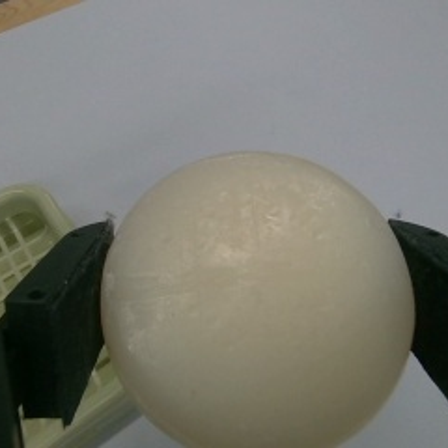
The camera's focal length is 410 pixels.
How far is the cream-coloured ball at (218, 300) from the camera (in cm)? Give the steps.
Physical span ≈ 6.0 cm
Endpoints: (103, 300), (411, 300)
Apparent span = 411 − 103 = 308 px
Distance from the camera = focal length × physical span / apparent span = 410 × 6.0 / 308 = 8.0 cm
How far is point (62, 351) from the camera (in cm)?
6.8
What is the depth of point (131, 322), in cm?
7.6
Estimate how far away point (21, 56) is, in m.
0.30
